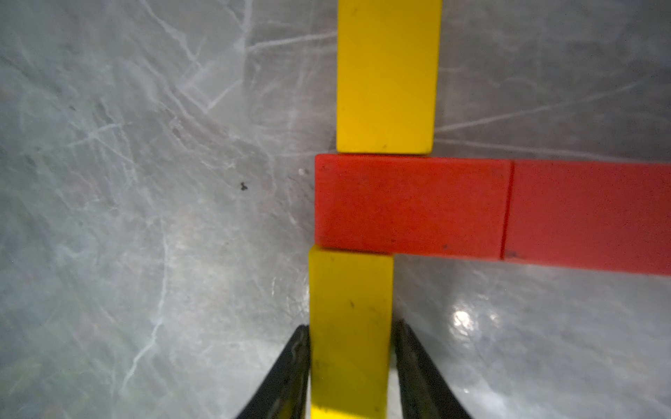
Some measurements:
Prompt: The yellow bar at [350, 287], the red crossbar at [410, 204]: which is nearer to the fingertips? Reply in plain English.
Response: It's the yellow bar.

